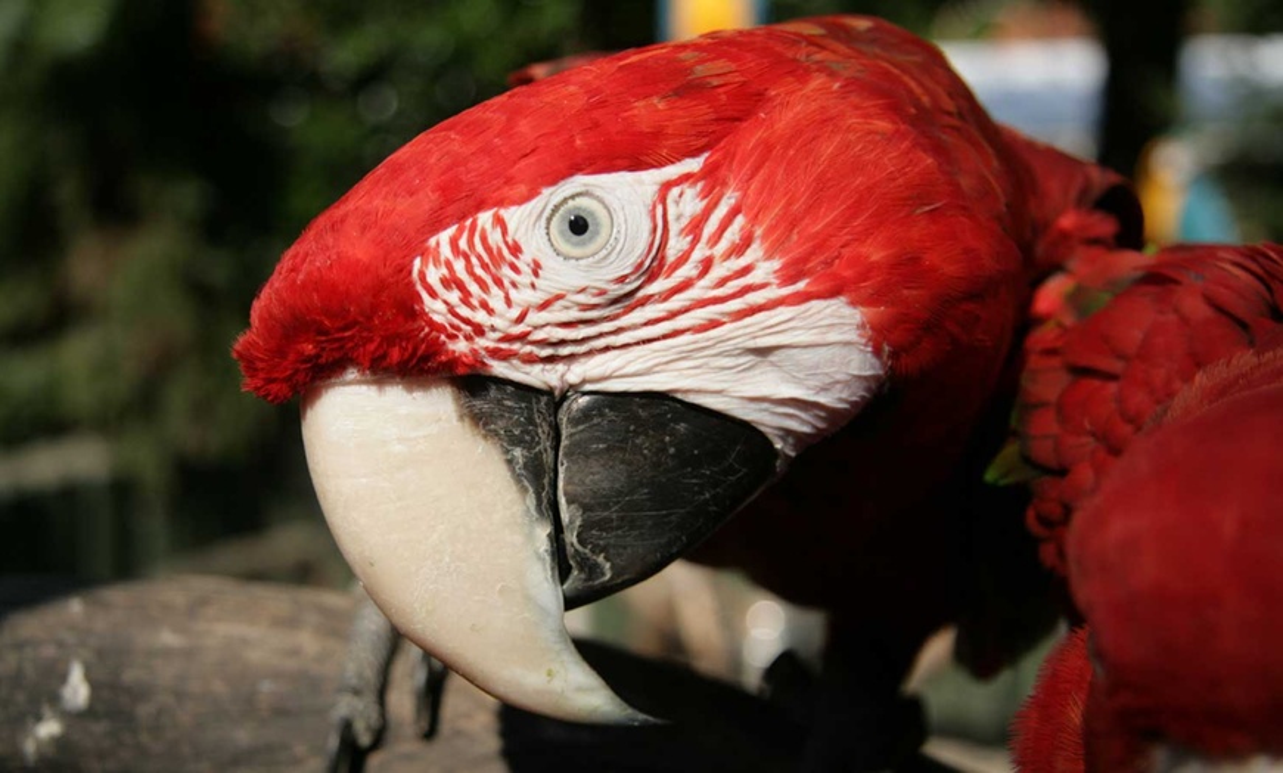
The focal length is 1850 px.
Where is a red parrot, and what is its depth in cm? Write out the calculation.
Location: (670, 341)
Edge pixels: (316, 474), (1120, 186)
Span in pixels = √((1120 − 316)² + (474 − 186)²) = 854 px
Actual span ≈ 14.0 cm
Depth = focal length × actual span / span in pixels = 1850 × 14.0 / 854 = 30.3 cm
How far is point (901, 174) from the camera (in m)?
0.311
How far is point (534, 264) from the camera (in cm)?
29.6
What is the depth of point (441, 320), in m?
0.295
